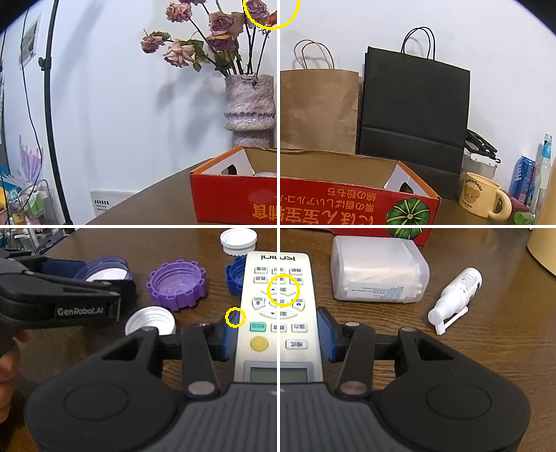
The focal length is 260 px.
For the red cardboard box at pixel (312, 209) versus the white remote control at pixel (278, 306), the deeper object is the red cardboard box.
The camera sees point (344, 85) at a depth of 502 mm.
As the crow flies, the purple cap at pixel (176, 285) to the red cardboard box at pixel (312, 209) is 181 mm.
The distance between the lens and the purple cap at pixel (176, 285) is 212 mm.
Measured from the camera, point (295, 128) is 593 mm away.
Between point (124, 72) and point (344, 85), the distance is 798 mm.
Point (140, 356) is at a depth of 66 mm.
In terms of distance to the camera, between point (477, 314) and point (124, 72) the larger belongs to point (124, 72).
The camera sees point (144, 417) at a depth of 41 mm.
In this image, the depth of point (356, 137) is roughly 550 mm.
